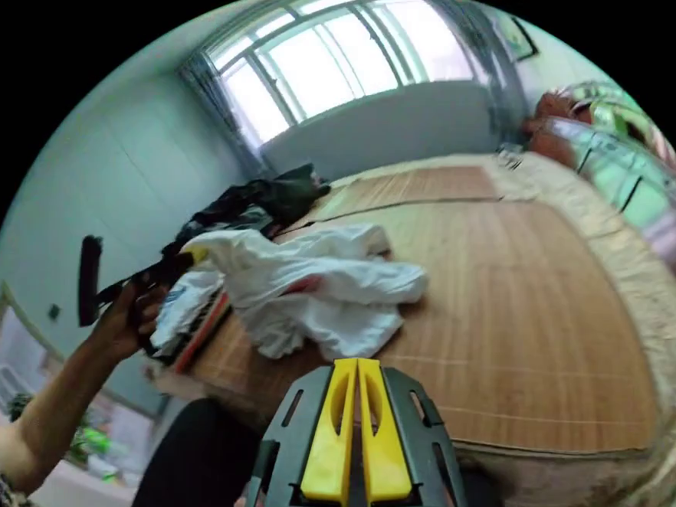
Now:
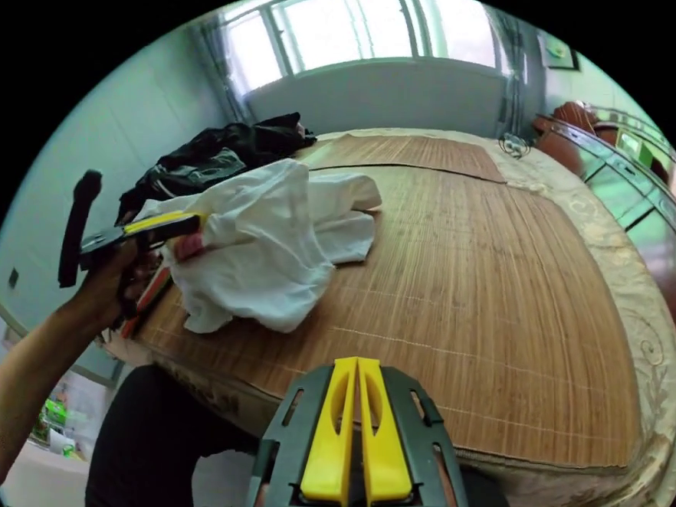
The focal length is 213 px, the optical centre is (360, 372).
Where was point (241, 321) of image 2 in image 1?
[283, 354]
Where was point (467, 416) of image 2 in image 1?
[466, 413]
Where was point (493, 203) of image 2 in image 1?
[489, 222]
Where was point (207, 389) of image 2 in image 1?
[254, 414]
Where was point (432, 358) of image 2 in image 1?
[434, 368]
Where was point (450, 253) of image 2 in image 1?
[449, 278]
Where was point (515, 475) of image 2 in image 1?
[518, 467]
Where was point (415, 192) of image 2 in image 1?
[419, 228]
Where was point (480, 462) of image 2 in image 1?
[479, 453]
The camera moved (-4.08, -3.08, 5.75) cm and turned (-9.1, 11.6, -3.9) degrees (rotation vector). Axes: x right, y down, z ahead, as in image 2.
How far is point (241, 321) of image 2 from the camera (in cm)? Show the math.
Match in image 1: (283, 354)
Lens distortion: too large to triangulate
Depth ≈ 31.7 cm
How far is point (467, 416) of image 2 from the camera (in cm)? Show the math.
Match in image 1: (466, 413)
Lens distortion: too large to triangulate
Depth ≈ 21.7 cm
